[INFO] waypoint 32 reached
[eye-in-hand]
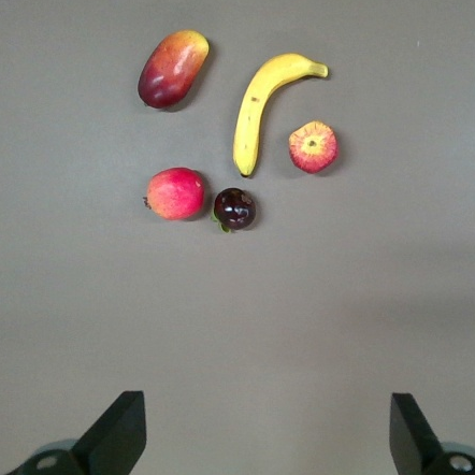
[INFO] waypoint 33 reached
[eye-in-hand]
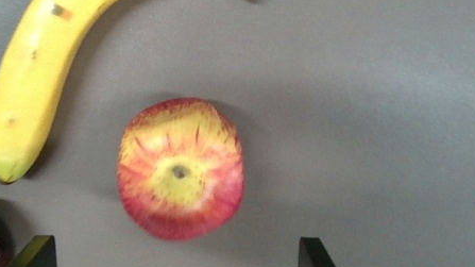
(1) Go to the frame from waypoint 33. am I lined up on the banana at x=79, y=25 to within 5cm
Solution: no
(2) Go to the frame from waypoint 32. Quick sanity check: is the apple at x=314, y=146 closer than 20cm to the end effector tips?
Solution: no
